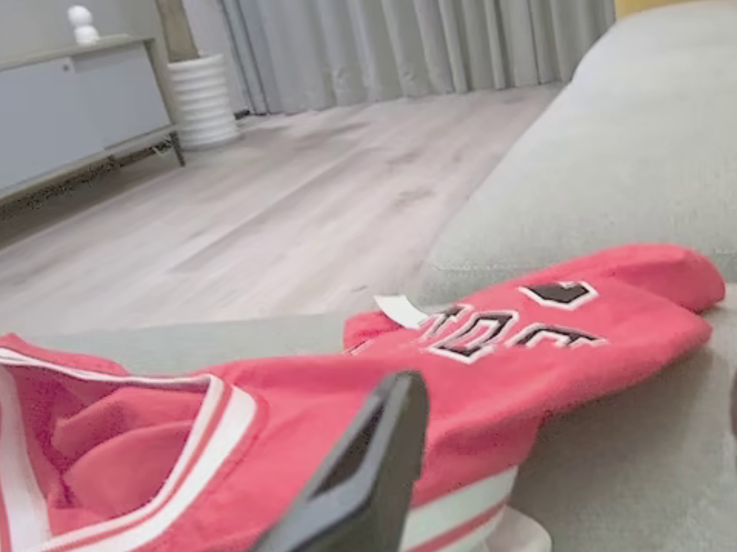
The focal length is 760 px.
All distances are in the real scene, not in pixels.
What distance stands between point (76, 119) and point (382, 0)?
5.446 feet

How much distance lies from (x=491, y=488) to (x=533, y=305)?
4.16 inches

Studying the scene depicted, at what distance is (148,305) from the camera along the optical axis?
6.048ft

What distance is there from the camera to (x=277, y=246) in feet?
6.706

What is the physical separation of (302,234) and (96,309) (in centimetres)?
50.9

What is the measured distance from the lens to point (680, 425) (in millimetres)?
288

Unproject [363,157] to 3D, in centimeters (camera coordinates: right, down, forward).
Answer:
(-0.6, -42.3, 285.8)

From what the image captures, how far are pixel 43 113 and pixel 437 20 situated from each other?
186.4 cm

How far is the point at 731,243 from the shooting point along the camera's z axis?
0.564 meters

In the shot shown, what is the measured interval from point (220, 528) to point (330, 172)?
2523 millimetres

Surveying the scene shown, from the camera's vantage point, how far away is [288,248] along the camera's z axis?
2.022m

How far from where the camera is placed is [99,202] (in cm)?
296.4

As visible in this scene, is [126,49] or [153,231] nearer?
[153,231]

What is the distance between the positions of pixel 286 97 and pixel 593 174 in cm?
365.5

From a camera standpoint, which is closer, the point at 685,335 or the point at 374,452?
the point at 374,452

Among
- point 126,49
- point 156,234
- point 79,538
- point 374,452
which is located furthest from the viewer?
point 126,49

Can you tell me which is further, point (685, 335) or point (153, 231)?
point (153, 231)

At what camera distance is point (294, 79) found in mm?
4193

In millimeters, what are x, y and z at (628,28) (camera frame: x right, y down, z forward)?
(734, -718, 2121)

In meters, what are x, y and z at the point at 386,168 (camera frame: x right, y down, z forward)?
(0.068, -0.353, 2.604)

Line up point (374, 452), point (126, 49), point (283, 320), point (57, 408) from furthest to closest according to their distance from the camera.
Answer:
1. point (126, 49)
2. point (283, 320)
3. point (57, 408)
4. point (374, 452)

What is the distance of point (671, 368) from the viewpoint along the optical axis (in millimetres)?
328

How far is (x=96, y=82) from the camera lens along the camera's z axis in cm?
293.9
